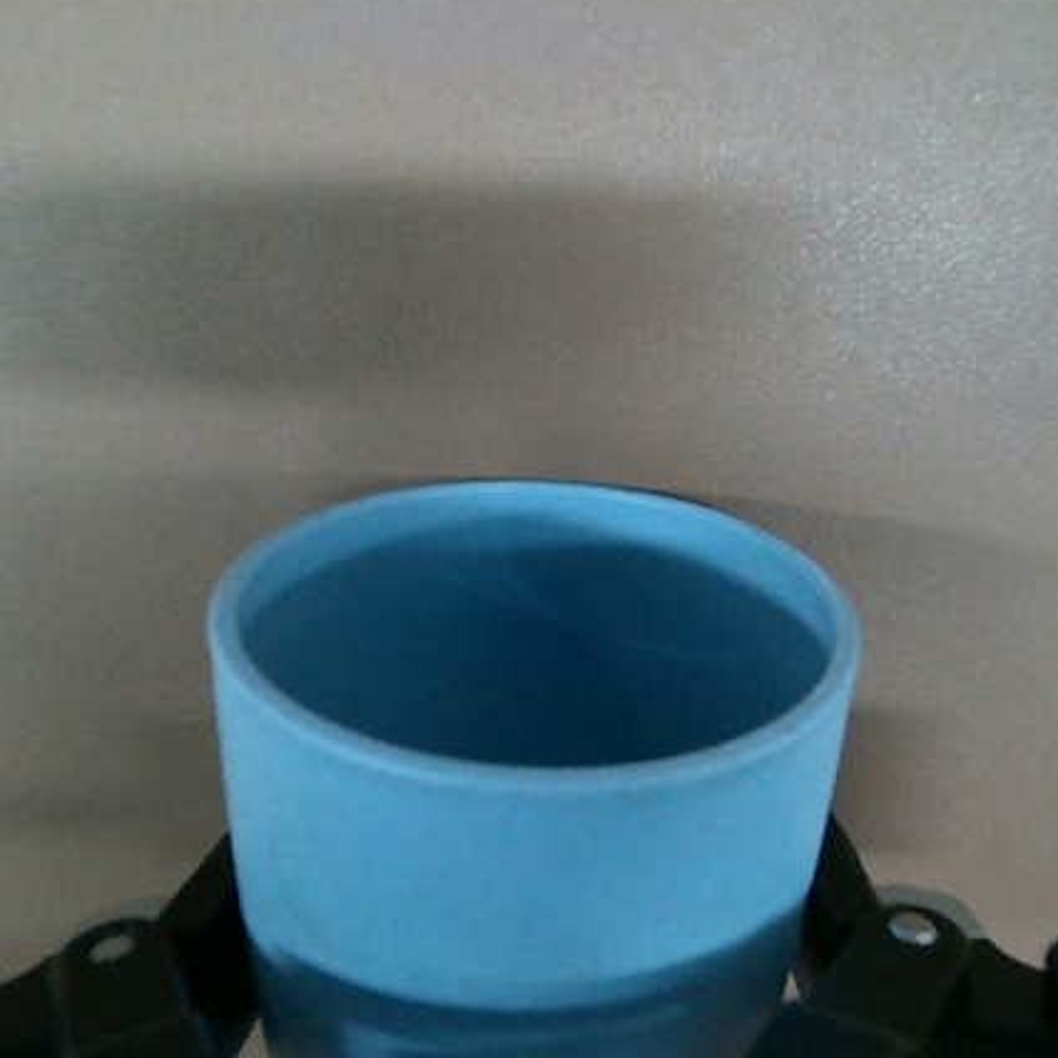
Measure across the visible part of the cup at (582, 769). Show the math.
True size ≈ 6.9 cm
Endpoints: (225, 769), (835, 769)
Size in pixels = 835 − 225 = 610 px
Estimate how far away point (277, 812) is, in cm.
10.0
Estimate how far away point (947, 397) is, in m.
0.149
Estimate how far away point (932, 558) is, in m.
0.155
